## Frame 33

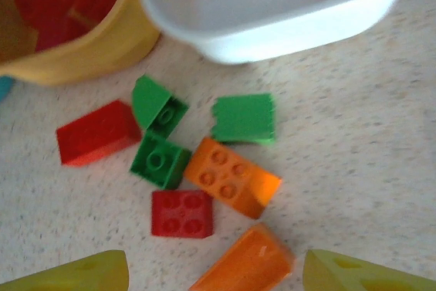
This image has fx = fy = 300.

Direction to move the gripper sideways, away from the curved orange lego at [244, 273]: left.
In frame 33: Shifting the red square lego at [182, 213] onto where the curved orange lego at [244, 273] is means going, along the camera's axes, 3.9 centimetres right, 3.1 centimetres down and 2.4 centimetres back.
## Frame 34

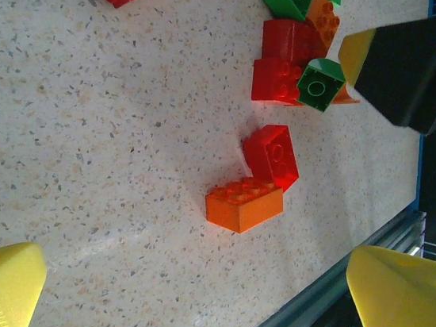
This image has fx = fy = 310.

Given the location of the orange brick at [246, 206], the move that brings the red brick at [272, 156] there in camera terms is 2.5 centimetres left, 3.1 centimetres down and 3.1 centimetres back.
